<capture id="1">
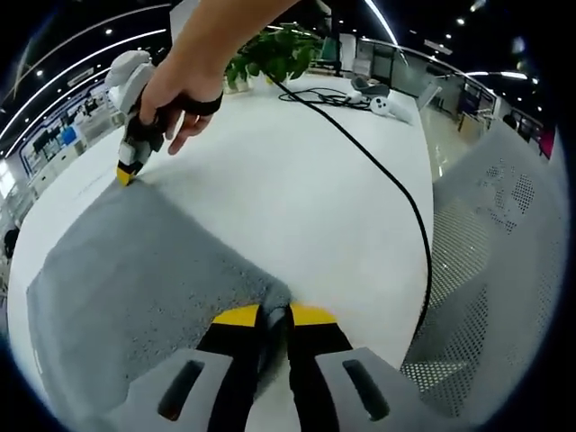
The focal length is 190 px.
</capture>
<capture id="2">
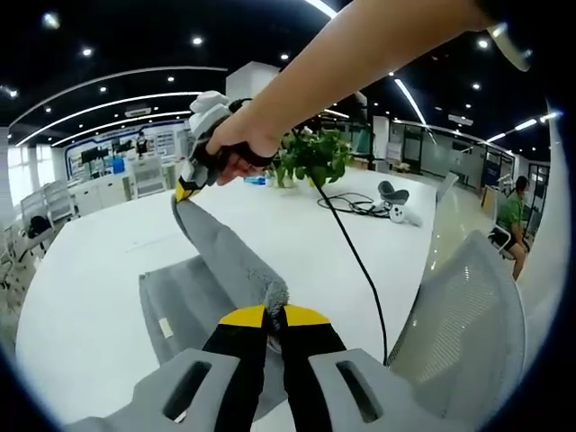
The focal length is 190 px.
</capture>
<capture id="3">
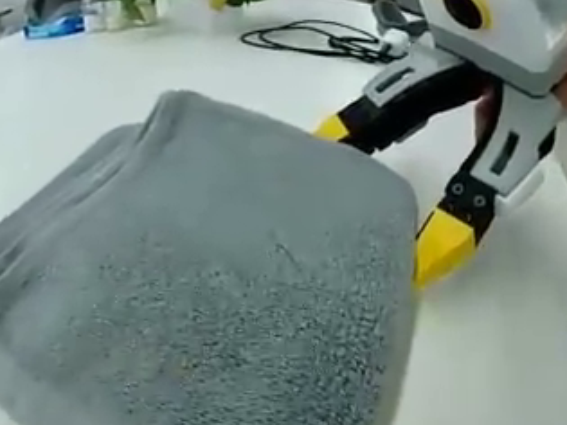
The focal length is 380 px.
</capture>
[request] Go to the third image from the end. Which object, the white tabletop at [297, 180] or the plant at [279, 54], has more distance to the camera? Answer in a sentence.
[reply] As for the white tabletop at [297, 180] and the plant at [279, 54], the farther away is the plant.
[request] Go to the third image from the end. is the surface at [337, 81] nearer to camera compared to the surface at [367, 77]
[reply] yes
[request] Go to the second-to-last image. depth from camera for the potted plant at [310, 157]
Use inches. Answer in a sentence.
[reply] From the lens, the potted plant at [310, 157] is about 30.2 inches away.
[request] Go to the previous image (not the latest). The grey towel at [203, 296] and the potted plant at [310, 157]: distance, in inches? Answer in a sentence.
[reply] distance from the grey towel at [203, 296] to the potted plant at [310, 157] is roughly 26.0 inches
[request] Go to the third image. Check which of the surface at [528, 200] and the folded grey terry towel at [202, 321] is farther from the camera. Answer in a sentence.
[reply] For the surface at [528, 200] versus the folded grey terry towel at [202, 321], the deeper object is the surface at [528, 200].
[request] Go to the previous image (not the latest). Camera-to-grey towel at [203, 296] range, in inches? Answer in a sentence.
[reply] The grey towel at [203, 296] lies at roughly 11.9 inches from the camera.
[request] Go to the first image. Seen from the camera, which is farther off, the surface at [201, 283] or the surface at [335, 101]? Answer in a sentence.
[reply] Ranking the surface at [201, 283] and the surface at [335, 101] by depth, the farther comes out as the surface at [335, 101].
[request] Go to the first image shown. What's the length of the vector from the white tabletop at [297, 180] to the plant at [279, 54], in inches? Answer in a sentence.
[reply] The white tabletop at [297, 180] and the plant at [279, 54] are 21.5 inches apart.
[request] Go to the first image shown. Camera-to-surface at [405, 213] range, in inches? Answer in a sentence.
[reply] The surface at [405, 213] lies at roughly 7.4 inches from the camera.
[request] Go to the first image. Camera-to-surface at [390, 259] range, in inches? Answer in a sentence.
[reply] The surface at [390, 259] lies at roughly 5.9 inches from the camera.
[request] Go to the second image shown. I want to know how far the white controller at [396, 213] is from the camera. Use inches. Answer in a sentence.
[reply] The distance between the lens and the white controller at [396, 213] is 23.6 inches.
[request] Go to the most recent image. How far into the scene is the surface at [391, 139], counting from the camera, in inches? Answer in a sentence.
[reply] By my estimate, the surface at [391, 139] is 9.4 inches from the camera.
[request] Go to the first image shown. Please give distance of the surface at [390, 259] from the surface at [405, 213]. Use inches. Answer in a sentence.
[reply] The vector from the surface at [390, 259] to the surface at [405, 213] has a length of 2.8 inches.
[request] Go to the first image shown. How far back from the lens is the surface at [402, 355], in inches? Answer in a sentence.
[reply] The range from the camera to the surface at [402, 355] is 3.7 inches.
